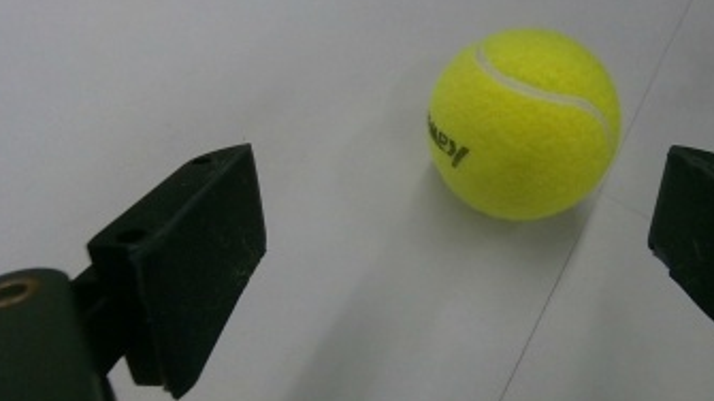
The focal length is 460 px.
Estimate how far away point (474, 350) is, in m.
0.157
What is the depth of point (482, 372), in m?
0.154
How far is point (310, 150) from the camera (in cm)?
18.8
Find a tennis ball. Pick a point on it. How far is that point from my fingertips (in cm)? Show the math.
Where the fingertips would meet: pixel (469, 217), depth ≈ 11.2 cm
Tennis ball: pixel (523, 107), depth ≈ 13.5 cm
Forward = object depth - fingertip depth = 13.5 - 11.2 = 2.3 cm
Right of the fingertips ≈ 1.8 cm
Down from the fingertips ≈ -3.2 cm
Distance = sqrt(forward^2 + right^2 + down^2) = sqrt(2.3^2 + 1.8^2 + (-3.2)^2) = 4.3 cm
